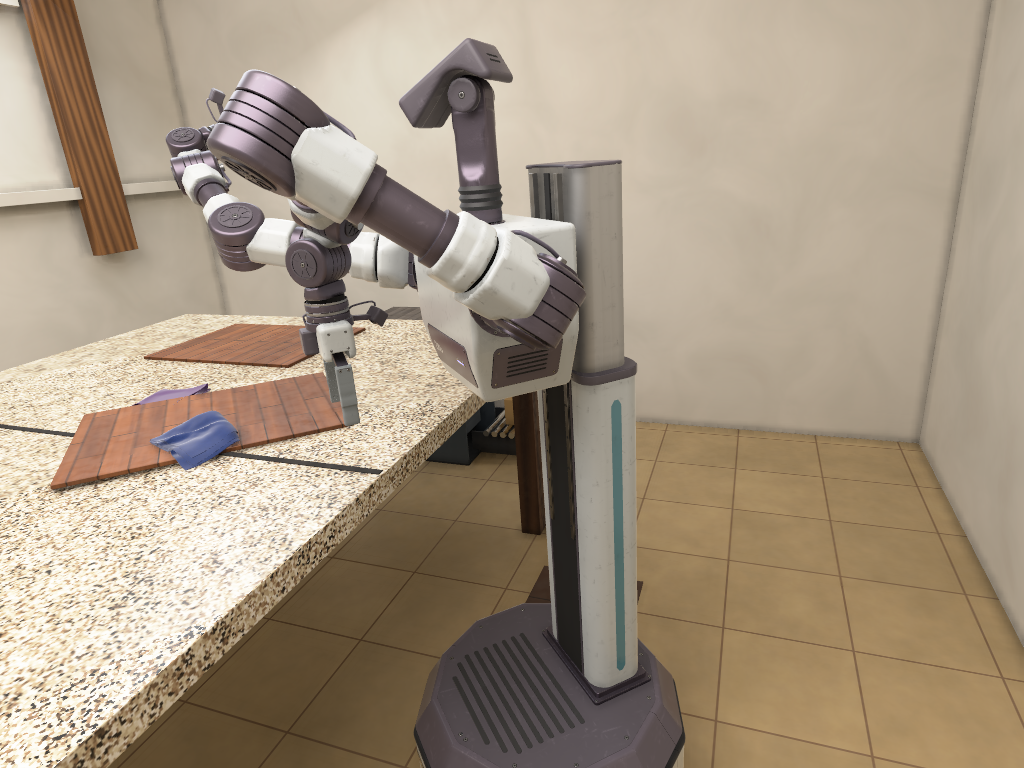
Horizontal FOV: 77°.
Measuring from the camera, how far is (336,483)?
1.123 m

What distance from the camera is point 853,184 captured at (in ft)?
8.089

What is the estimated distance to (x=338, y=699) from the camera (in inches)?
63.49

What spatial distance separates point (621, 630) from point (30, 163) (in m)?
3.046

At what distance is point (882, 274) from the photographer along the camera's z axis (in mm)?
2536

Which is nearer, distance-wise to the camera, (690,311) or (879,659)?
(879,659)

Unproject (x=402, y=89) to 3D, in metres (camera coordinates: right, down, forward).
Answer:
(-0.505, -1.358, 2.949)

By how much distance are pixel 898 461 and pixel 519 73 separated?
7.376ft

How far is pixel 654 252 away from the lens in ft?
9.217

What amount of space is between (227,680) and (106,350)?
1.155m

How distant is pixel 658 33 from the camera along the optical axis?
8.260 feet

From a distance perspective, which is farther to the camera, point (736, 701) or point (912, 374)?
point (912, 374)

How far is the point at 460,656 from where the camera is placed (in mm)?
1380

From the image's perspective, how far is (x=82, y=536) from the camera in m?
1.011

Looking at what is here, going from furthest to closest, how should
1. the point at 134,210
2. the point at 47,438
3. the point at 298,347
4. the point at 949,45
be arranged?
the point at 134,210
the point at 949,45
the point at 298,347
the point at 47,438

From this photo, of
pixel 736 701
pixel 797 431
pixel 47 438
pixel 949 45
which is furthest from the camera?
pixel 797 431

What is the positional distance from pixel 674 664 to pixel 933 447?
1.565 m

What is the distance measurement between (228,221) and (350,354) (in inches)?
16.30

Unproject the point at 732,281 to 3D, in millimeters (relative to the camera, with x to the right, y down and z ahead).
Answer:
(945, -439, 2739)

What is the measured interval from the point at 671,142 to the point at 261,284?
91.84 inches

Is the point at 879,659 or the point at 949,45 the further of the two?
the point at 949,45

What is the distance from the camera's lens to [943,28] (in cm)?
221.6

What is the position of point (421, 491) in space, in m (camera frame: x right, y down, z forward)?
(-0.368, 0.437, 2.597)
